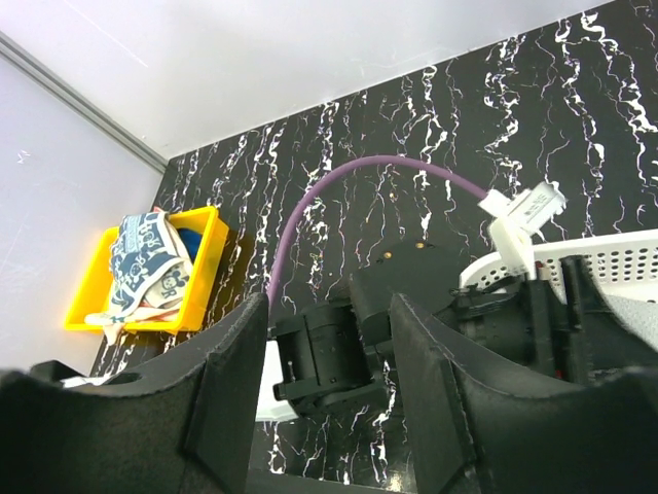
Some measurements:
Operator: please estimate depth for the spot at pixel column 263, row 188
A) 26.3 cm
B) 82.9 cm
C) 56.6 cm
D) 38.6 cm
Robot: B)
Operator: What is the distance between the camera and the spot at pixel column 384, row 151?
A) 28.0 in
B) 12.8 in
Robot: A)
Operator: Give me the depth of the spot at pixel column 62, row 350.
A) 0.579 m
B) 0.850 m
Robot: B)
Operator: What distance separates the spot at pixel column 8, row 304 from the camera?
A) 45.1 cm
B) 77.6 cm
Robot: B)
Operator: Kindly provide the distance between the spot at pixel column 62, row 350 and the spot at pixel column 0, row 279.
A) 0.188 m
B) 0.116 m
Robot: A)
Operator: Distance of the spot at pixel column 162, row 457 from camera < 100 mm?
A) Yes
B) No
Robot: A)
